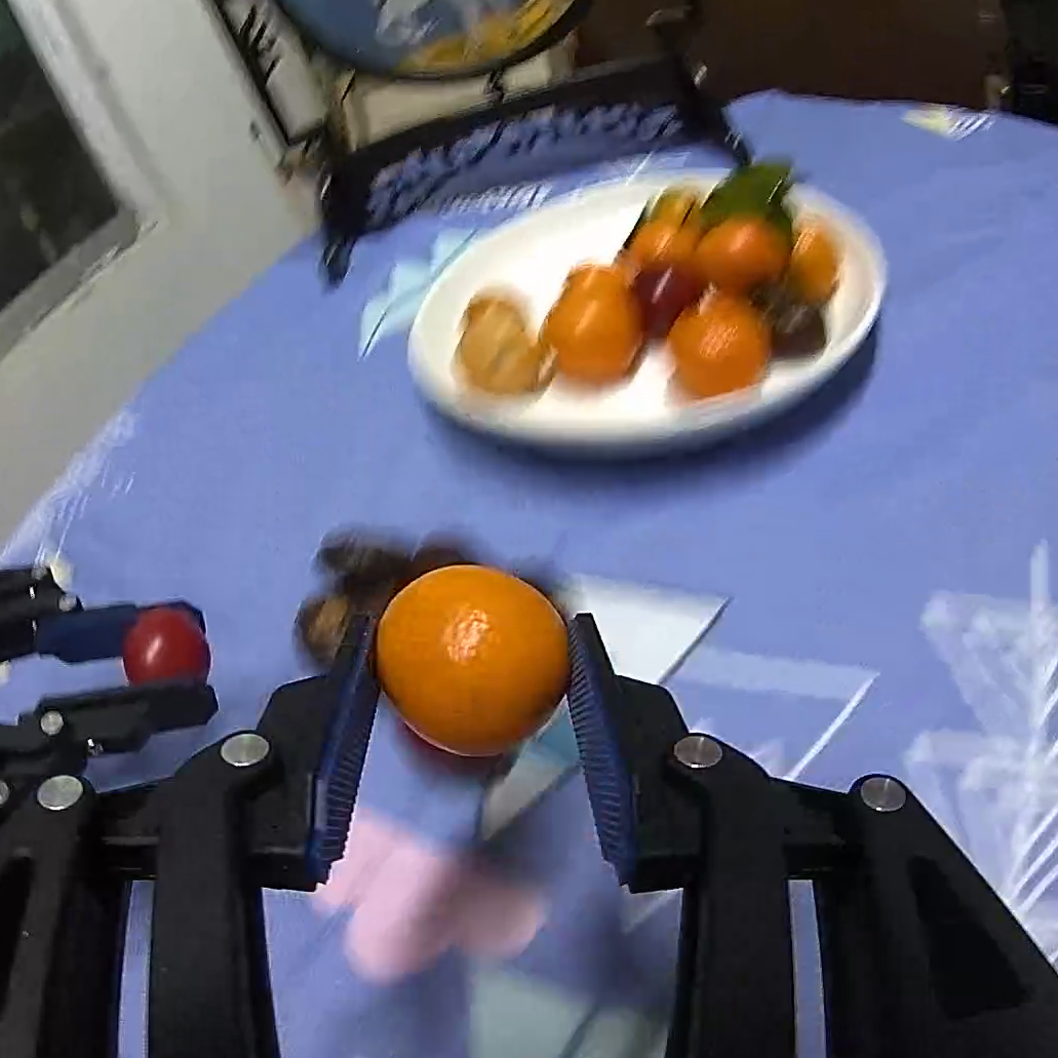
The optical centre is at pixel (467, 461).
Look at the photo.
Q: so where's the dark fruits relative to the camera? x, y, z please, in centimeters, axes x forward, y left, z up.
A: 23.4, 4.4, -4.3
